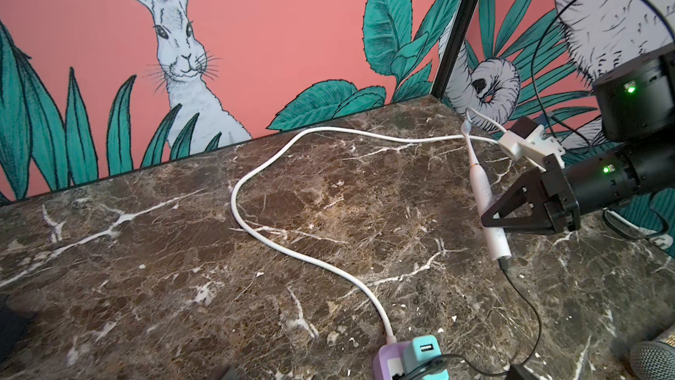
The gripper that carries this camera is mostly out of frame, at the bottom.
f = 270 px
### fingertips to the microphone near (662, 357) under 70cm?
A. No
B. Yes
B

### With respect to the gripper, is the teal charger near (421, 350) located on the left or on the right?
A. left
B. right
B

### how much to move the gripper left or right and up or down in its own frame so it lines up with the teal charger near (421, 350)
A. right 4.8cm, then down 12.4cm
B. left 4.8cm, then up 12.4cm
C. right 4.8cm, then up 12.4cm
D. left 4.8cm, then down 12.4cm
A

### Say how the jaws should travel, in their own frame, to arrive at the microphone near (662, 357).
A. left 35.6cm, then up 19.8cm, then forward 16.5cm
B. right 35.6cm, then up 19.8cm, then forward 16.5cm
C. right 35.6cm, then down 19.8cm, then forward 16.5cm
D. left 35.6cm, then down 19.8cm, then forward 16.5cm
C

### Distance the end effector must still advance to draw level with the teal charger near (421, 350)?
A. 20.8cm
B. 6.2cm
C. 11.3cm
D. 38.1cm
C

